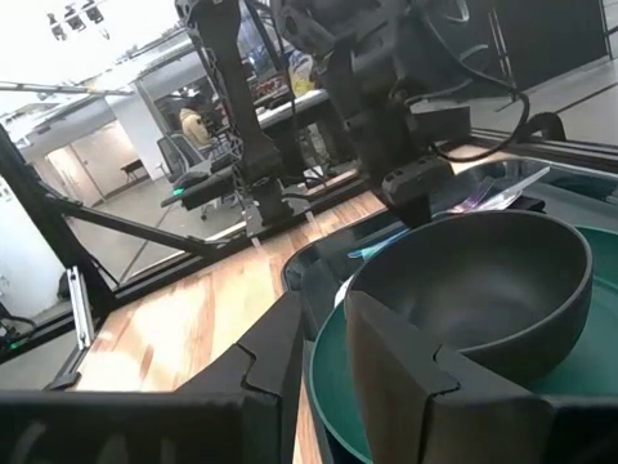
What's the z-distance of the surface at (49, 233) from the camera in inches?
~26.8 in.

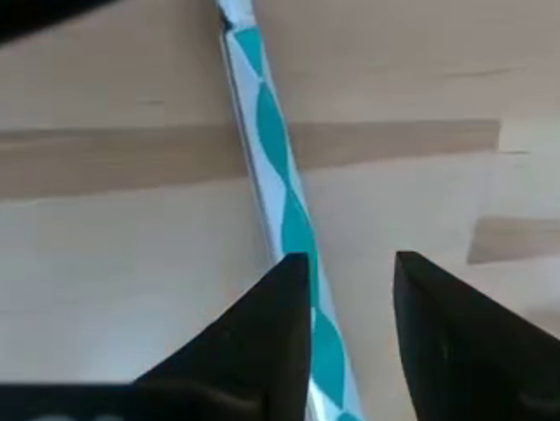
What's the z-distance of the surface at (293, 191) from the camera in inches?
~5.0 in.

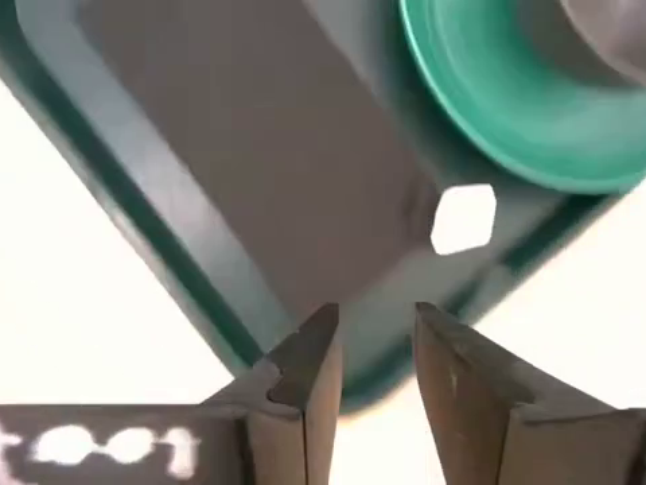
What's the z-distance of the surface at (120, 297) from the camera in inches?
~10.2 in.

